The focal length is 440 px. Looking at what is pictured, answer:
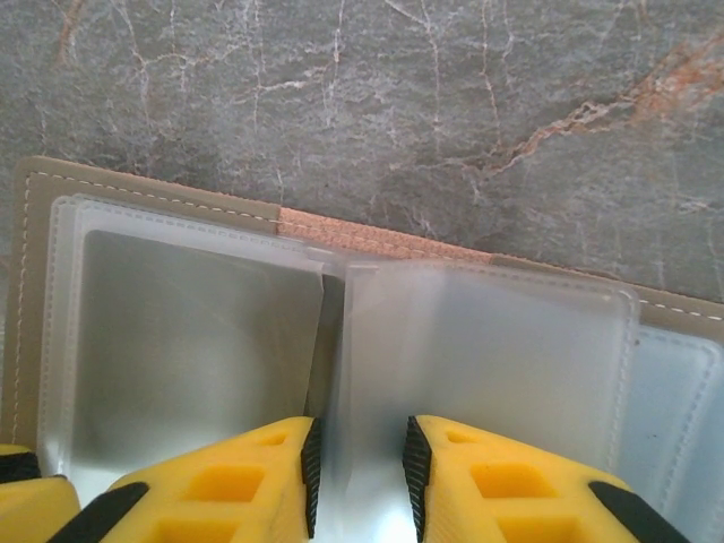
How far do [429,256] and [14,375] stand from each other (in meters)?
0.105

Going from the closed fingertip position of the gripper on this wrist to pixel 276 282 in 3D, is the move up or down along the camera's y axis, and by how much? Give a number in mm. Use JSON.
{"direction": "up", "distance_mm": 32}

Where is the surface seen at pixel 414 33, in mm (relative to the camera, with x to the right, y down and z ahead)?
(9, -45, 84)

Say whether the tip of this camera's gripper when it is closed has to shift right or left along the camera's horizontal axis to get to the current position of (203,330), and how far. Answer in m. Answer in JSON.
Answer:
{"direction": "left", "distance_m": 0.035}

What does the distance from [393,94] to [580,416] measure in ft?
0.239

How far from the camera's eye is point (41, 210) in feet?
0.340

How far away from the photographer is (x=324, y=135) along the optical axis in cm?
9.0

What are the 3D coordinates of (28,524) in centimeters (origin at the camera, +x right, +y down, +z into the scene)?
(-5.5, 4.2, 7.2)

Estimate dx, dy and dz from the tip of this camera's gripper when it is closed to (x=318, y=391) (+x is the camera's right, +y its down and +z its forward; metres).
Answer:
(-0.011, -0.009, 0.000)

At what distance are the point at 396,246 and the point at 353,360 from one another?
0.025 m

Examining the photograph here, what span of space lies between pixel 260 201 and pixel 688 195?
0.271 ft

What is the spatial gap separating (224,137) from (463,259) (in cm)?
5.6

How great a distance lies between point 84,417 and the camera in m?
0.100

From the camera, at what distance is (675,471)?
86 mm

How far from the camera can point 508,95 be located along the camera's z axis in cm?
8.3

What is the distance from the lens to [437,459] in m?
0.070

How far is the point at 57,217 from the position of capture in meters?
0.101

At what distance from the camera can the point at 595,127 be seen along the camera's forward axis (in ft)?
0.267

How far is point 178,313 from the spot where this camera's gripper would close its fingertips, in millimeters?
48

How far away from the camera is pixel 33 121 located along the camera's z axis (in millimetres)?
101

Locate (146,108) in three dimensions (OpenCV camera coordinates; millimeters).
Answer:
(-48, -35, 96)

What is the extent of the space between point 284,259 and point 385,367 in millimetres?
30
